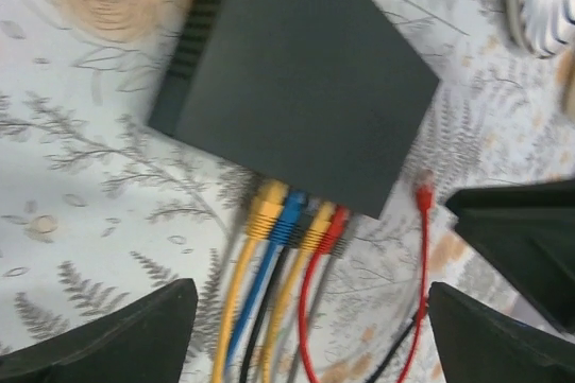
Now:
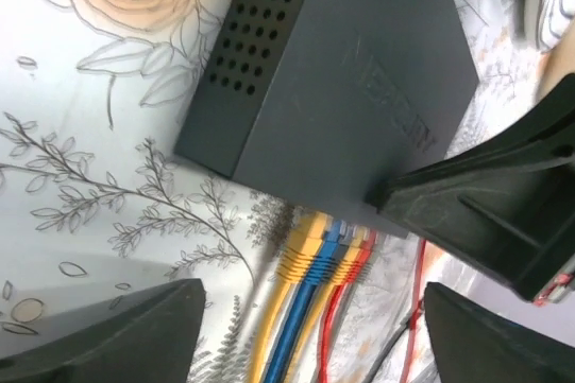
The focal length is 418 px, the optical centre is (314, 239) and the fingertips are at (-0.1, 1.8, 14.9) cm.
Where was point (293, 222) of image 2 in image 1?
[258, 191]
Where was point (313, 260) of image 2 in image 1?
[274, 222]
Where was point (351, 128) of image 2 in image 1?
[287, 110]
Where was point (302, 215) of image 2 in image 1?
[264, 185]
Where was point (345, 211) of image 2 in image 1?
[300, 181]
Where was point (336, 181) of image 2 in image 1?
[284, 153]
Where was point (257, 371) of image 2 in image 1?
[229, 320]
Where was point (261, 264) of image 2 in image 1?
[234, 225]
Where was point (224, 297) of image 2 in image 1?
[201, 247]
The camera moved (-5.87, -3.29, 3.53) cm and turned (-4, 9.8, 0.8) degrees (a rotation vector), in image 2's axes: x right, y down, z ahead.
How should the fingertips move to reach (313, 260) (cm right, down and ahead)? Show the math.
Same point in image 1: (274, 222)
Lens distortion: small
Corrected for the turn = (274, 222) rotated by (4, -9.8, -0.8) degrees = (199, 193)
Parallax in x = 199 - 313 = -114 px
Pixels from centre = 199 - 314 = -115 px
Depth = (focal length * move right - pixels from centre * move ahead) / parallax = (418 * (-5.87) - (-115) * 3.53) / (-114) = (-2453.66 - (-405.95)) / (-114) = -2047.71 / (-114) = 18.0 cm
Right of the camera = (x - centre x) * depth / focal length = (313 - 314) * 18.0 / 418 = 0.0 cm
Down from the camera = (y - centre y) * depth / focal length = (260 - 239) * 18.0 / 418 = 0.9 cm
From the fingertips = (right, down, depth) - fingertips = (0.0, 0.9, 18.0) - (-0.1, 1.8, 14.9) = (0.1, -0.9, 3.1) cm
Between the fingers? no
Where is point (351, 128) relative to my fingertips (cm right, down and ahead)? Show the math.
Same point in image 1: (287, 110)
Lens distortion: small
Corrected for the turn = (287, 110) rotated by (4, -9.8, -0.8) degrees = (210, 74)
Parallax in x = 210 - 351 = -141 px
Pixels from centre = 210 - 314 = -104 px
Depth = (focal length * move right - pixels from centre * move ahead) / parallax = (418 * (-5.87) - (-104) * 3.53) / (-141) = (-2453.66 - (-367.12)) / (-141) = -2086.54 / (-141) = 14.8 cm
Right of the camera = (x - centre x) * depth / focal length = (351 - 314) * 14.8 / 418 = 1.3 cm
Down from the camera = (y - centre y) * depth / focal length = (128 - 239) * 14.8 / 418 = -3.9 cm
From the fingertips = (right, down, depth) - fingertips = (1.3, -3.9, 14.8) - (-0.1, 1.8, 14.9) = (1.4, -5.7, -0.1) cm
Between the fingers? no
